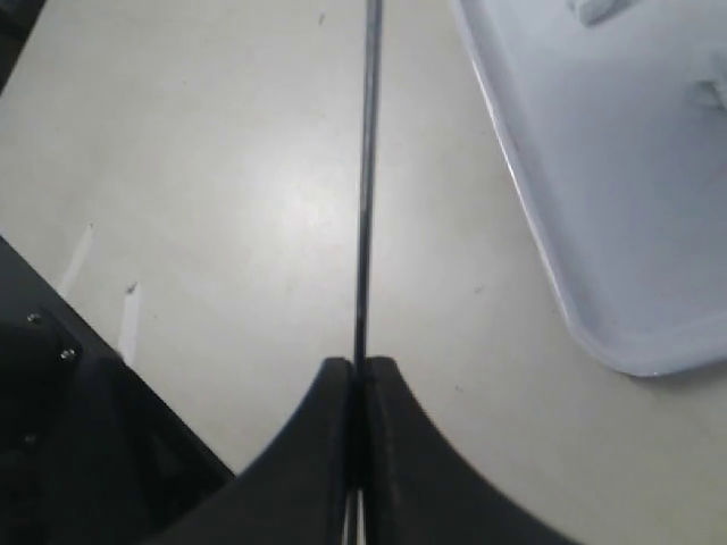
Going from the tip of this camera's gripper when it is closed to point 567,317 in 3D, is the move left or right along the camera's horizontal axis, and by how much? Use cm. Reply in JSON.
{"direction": "right", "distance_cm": 9.3}

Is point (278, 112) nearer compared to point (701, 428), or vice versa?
point (701, 428)

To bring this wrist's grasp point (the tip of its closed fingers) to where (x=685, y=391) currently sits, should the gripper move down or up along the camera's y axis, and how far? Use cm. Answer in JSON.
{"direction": "down", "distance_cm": 2.4}

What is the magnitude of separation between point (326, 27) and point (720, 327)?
31.8 cm

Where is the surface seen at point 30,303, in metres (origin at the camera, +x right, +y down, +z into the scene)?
(-0.293, 0.048, 0.501)

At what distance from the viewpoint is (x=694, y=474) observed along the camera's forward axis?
0.22 m

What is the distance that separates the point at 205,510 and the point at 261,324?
0.30m

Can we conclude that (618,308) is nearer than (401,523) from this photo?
No

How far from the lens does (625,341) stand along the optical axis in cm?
24.0

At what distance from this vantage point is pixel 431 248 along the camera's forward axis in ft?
1.02

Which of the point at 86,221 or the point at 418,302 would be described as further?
the point at 86,221

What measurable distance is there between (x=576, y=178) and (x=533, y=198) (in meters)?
0.02

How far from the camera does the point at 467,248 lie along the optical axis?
0.975 ft

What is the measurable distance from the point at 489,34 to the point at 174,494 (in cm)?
35.8

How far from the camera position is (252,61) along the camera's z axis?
1.481 ft

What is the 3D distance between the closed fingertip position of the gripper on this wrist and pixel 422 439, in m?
0.04

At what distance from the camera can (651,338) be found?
235 millimetres

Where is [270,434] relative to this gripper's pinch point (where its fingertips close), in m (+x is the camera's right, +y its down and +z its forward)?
(-0.053, 0.078, 0.216)

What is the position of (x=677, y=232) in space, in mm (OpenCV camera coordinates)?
(135, -8, 242)

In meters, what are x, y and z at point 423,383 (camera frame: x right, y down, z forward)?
(0.032, 0.069, 0.290)

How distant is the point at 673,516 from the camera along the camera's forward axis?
0.709ft

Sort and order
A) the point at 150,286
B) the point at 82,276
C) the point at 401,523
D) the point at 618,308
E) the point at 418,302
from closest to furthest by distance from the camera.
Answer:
the point at 401,523 < the point at 618,308 < the point at 418,302 < the point at 150,286 < the point at 82,276

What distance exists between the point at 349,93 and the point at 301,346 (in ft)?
0.56

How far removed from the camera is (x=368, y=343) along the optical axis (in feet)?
1.03

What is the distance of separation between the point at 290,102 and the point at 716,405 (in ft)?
1.04

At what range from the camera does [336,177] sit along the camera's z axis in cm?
36.4

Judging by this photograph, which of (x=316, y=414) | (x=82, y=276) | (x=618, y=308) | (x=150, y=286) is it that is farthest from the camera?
(x=82, y=276)
